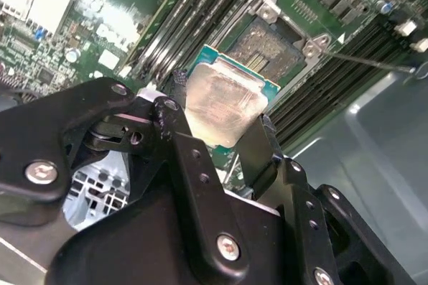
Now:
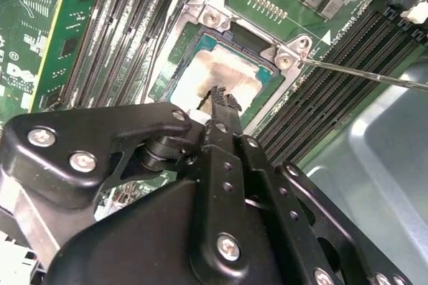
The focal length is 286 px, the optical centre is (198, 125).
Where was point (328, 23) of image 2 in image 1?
[344, 27]
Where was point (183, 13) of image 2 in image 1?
[245, 5]
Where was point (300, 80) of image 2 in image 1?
[317, 67]
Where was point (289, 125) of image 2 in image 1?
[303, 102]
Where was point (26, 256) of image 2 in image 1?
hidden
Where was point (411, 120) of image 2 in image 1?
[392, 104]
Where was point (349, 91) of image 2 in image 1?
[351, 79]
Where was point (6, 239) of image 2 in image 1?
hidden
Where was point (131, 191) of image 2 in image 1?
hidden
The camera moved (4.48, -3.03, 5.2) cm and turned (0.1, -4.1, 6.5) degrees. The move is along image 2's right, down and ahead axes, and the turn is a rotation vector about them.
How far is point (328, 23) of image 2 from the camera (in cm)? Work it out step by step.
Match in image 1: (344, 27)
Lens distortion: small
Without the rotation = (344, 27) rotated by (-0.1, 4.1, -6.5) degrees = (358, 6)
Shift in x = 358 - 328 = 30 px
Pixels from centre = 358 - 198 = 160 px
Depth = (focal length × move right - pixels from centre × move ahead) / shift = (286 × 4.48 - 160 × 5.2) / 30 = (1281.28 - 832) / 30 = 449.28 / 30 = 15.0 cm
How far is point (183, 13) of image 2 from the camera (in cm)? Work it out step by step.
Match in image 1: (245, 5)
Lens distortion: small
Without the rotation = (245, 5) rotated by (-0.1, 4.1, -6.5) degrees = (252, -2)
Shift in x = 252 - 183 = 69 px
Pixels from centre = 252 - 198 = 54 px
Depth = (focal length × move right - pixels from centre × move ahead) / shift = (286 × 4.48 - 54 × 5.2) / 69 = (1281.28 - 280.8) / 69 = 1000.48 / 69 = 14.5 cm
